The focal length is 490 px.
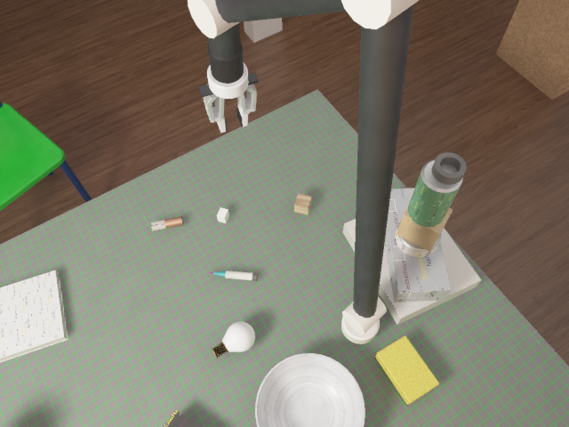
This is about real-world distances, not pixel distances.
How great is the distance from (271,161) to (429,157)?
51.67 inches

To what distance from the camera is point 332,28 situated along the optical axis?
2.781 metres

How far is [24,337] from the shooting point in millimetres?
992

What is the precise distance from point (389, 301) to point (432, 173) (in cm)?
31.4

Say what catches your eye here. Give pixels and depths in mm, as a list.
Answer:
- bulb [236,339]: 944 mm
- marker [237,275]: 1053 mm
- sponge [406,370]: 927 mm

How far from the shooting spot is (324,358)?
3.027 ft

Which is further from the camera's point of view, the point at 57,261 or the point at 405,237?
the point at 57,261

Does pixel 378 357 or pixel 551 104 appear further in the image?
pixel 551 104

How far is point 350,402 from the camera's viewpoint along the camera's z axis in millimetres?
908

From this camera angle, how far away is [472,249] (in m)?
2.068

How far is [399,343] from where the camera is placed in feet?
3.126

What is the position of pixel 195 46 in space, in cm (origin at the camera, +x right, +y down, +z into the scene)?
(-49.6, -92.4, 273.3)

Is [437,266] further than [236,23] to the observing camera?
Yes

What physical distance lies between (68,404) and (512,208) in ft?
6.258

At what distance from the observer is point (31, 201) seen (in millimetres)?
2245

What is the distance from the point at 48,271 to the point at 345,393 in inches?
27.06

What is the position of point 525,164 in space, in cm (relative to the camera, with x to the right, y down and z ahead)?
(111.7, -22.8, 228.0)

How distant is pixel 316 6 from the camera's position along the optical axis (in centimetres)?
45.1
